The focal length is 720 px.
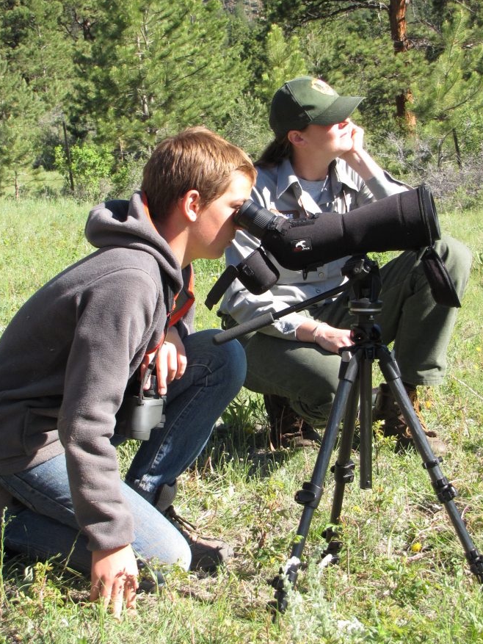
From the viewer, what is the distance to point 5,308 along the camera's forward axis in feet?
15.5

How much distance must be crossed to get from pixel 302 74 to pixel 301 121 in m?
13.6

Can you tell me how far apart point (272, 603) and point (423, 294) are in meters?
1.40

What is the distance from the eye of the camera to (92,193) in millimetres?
14975

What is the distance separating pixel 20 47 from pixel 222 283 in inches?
1128

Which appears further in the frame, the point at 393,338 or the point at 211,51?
the point at 211,51

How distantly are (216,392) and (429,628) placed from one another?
981 millimetres

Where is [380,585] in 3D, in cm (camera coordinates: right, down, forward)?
(39, 74, 203)

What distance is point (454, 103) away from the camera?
14.5 meters

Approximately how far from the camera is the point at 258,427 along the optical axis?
3257 millimetres

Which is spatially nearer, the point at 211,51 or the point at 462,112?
the point at 462,112

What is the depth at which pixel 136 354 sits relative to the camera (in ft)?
6.32

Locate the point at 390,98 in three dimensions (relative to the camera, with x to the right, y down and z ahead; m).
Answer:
(3.32, -4.98, 15.97)

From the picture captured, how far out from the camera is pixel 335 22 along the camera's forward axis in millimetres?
16947

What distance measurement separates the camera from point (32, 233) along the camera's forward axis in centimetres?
696

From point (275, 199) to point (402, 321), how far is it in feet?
2.36

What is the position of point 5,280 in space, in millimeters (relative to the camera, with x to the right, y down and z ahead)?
(-1750, -311, 5346)

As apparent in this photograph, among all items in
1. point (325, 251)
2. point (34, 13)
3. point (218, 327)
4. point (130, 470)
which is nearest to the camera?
point (325, 251)

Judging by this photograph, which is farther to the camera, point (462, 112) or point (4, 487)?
point (462, 112)

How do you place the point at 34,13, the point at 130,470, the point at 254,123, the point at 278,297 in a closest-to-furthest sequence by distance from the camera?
the point at 130,470, the point at 278,297, the point at 254,123, the point at 34,13

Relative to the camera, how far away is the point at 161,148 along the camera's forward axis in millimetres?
2075

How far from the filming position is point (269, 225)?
1949 millimetres

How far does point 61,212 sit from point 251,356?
20.3 ft
